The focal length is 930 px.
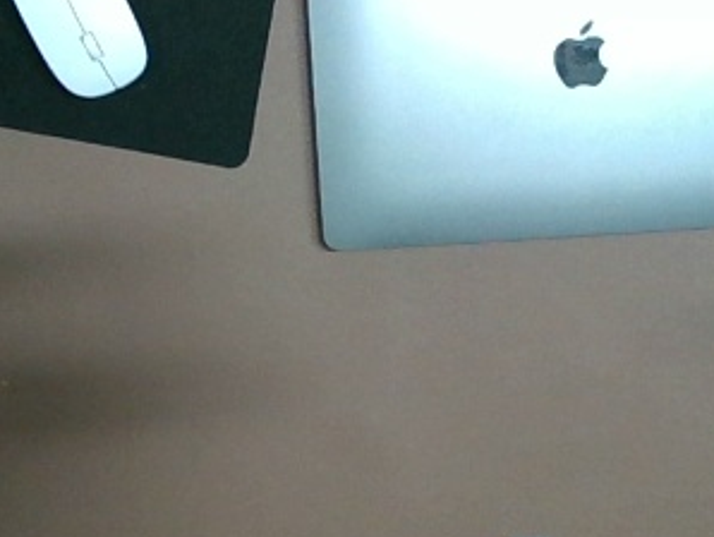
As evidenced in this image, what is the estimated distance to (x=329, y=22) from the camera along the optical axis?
1.715 feet

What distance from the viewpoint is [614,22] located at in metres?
0.53

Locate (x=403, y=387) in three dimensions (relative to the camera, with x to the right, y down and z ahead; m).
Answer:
(0.028, 0.072, 0.578)

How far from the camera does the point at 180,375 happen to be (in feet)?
1.87

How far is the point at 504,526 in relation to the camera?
602 mm

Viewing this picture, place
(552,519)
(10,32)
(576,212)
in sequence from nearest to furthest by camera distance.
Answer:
(10,32), (576,212), (552,519)

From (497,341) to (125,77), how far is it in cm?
27.0

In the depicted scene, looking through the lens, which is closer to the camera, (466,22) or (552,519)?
(466,22)

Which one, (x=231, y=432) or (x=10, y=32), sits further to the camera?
(x=231, y=432)

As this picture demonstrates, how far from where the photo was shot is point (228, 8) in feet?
1.71

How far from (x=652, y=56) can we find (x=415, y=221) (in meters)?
0.17

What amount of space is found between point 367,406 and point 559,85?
224mm

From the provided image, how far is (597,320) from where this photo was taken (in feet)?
1.89

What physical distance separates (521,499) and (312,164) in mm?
248

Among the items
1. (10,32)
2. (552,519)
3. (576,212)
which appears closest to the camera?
(10,32)

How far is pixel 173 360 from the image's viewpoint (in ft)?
1.86

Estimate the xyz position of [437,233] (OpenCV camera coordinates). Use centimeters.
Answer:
(4.7, -2.1, 55.4)

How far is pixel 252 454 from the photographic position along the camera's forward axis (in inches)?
22.94

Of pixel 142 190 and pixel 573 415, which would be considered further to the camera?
pixel 573 415

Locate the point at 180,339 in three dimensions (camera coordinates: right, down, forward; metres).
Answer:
(-0.108, 0.043, 0.564)

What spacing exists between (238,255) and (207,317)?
0.142 feet

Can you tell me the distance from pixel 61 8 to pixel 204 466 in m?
0.29

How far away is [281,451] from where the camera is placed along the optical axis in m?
0.58
